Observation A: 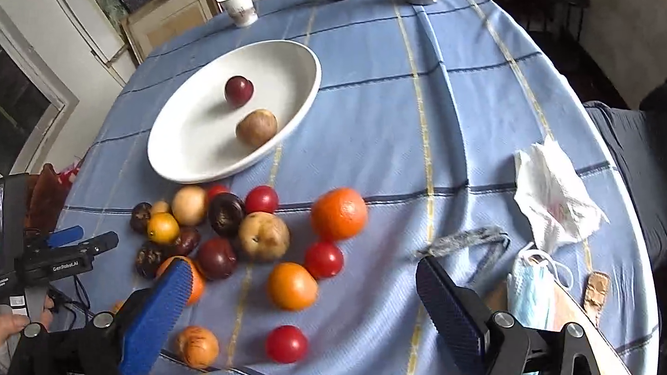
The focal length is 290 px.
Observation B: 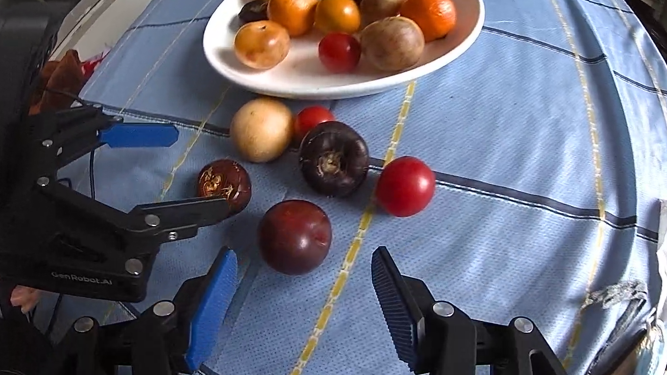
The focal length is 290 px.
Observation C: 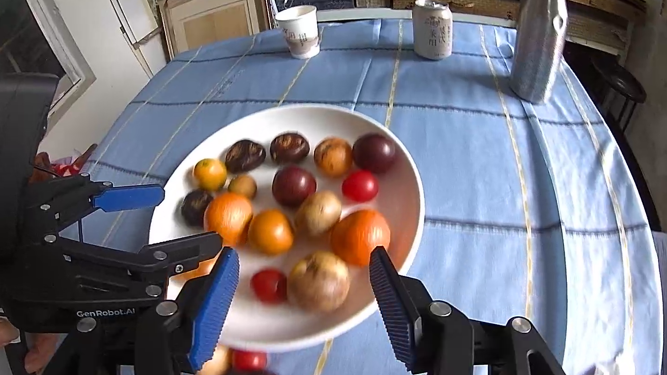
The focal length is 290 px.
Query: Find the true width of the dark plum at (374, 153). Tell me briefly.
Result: About 0.040 m.
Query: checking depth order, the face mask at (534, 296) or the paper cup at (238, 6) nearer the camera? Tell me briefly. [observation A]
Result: the face mask
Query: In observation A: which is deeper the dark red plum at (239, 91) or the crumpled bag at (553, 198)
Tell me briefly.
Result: The dark red plum is more distant.
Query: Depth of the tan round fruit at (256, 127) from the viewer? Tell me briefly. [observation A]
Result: About 0.287 m from the camera.
